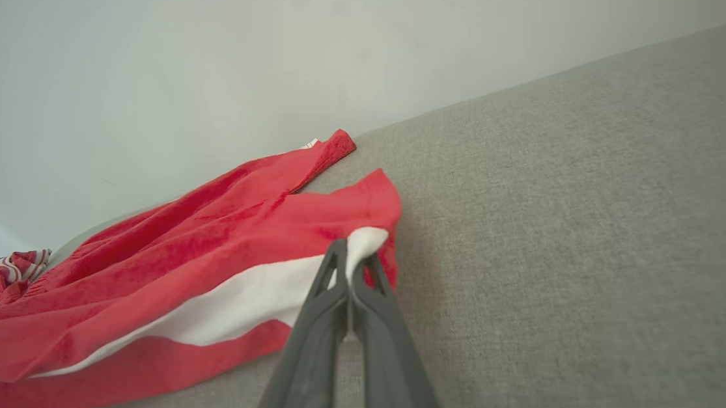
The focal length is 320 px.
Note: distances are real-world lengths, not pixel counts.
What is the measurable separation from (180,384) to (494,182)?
0.225 metres

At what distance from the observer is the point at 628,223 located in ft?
0.476

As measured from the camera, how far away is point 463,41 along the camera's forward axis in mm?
432

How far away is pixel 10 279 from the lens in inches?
16.33

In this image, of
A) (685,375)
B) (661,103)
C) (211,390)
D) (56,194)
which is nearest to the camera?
(685,375)

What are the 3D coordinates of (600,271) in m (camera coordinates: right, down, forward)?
(0.102, 0.029, 0.133)

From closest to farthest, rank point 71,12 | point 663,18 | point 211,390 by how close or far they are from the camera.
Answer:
point 211,390
point 663,18
point 71,12

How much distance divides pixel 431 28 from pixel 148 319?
44.0cm

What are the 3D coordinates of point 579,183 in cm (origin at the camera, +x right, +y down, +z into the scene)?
(11.8, -1.1, 17.5)

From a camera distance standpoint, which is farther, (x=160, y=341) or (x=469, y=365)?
(x=160, y=341)

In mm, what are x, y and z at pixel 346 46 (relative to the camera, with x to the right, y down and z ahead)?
(-23, -215, 460)

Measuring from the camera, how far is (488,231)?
0.562 feet

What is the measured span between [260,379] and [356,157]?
0.697 feet

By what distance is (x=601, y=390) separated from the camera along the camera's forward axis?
0.101 meters

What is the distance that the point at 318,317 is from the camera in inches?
2.90

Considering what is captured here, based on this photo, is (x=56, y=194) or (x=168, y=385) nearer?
(x=168, y=385)

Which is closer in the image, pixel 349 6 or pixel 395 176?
pixel 395 176

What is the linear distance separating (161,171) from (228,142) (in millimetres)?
190

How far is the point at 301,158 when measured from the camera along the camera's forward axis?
0.345m

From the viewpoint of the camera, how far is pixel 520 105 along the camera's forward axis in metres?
0.266

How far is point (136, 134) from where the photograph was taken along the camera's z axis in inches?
24.00

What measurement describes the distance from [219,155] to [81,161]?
34.2cm

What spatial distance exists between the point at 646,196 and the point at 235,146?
57.7cm
